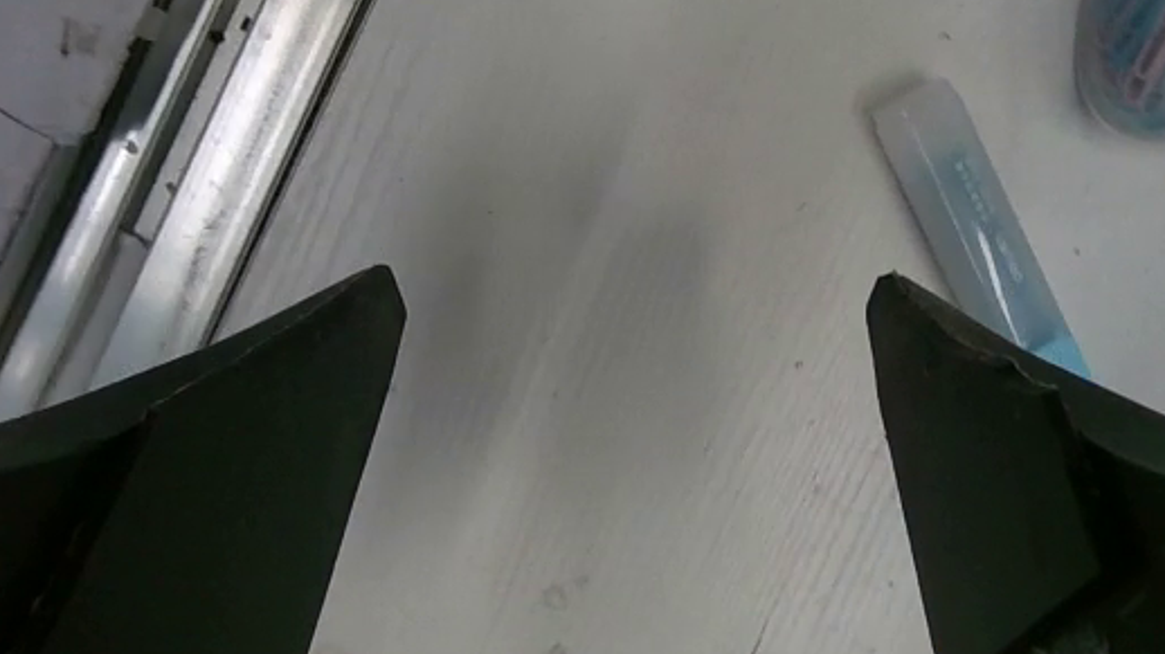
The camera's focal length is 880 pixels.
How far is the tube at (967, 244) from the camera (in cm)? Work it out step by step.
Actual span ≈ 2.4 cm
Edge pixels: (935, 260), (1018, 221)
Span in pixels = sqrt((1018 - 935)^2 + (260 - 221)^2) = 92 px
Depth = focal length * actual span / span in pixels = 880 * 2.4 / 92 = 23.0 cm
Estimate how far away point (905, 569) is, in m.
0.239
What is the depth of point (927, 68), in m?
0.234
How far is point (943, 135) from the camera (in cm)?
23.0
